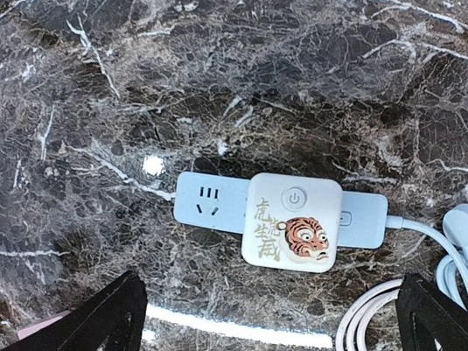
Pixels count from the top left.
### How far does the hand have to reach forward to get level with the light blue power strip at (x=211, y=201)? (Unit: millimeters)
131mm

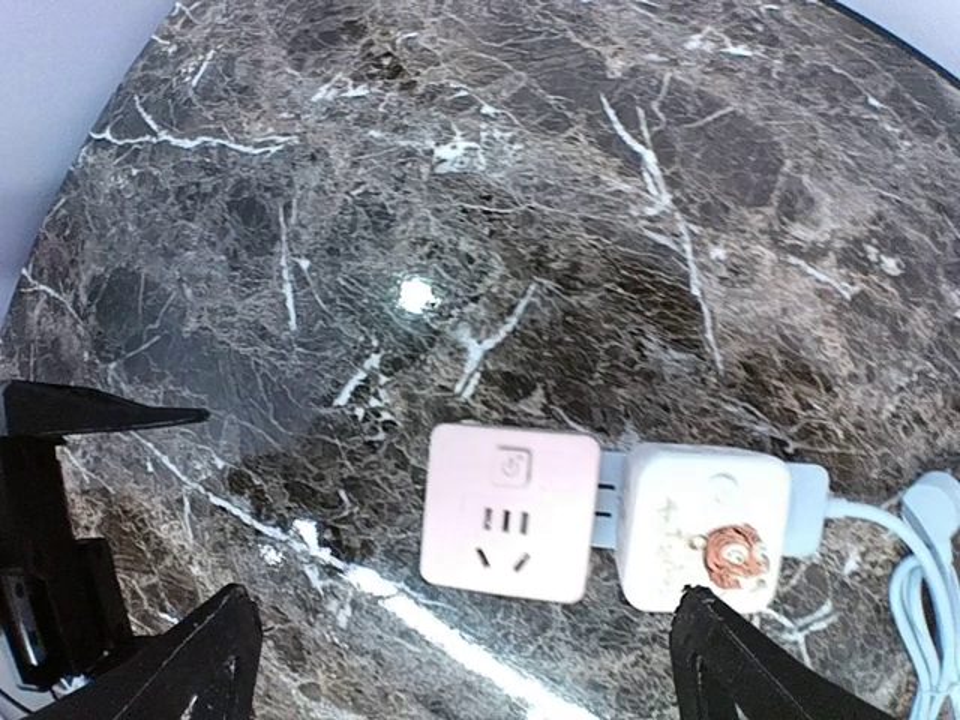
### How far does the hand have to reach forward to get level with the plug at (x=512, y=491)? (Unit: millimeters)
73mm

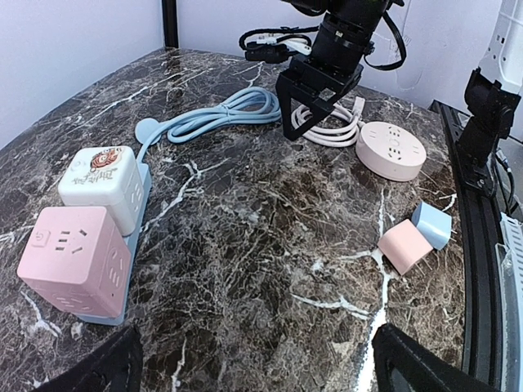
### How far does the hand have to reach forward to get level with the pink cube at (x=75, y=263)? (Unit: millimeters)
50mm

